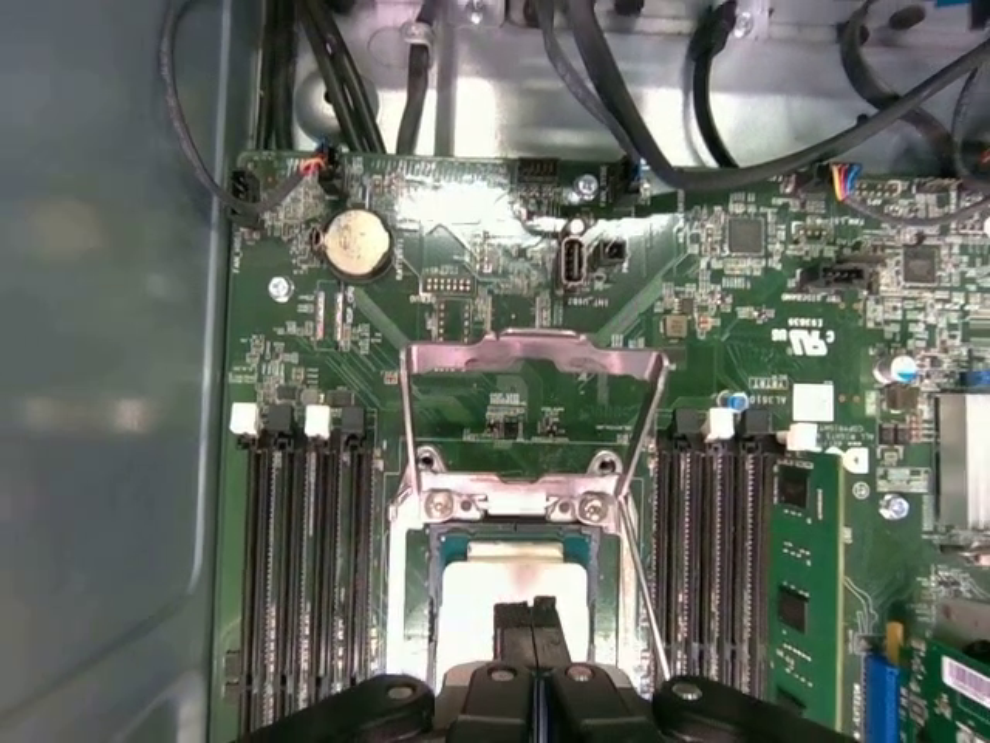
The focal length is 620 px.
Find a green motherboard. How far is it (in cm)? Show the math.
Pixel: (806, 332)
Edge pixels: (223, 447), (939, 447)
Size in the image = 939 - 223 = 716 px
True size ≈ 22.5 cm
Depth = focal length × true size / size in the image = 620 × 22.5 / 716 = 19.5 cm
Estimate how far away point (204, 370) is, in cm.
17.9
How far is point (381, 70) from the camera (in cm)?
21.2
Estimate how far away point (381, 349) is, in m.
0.190
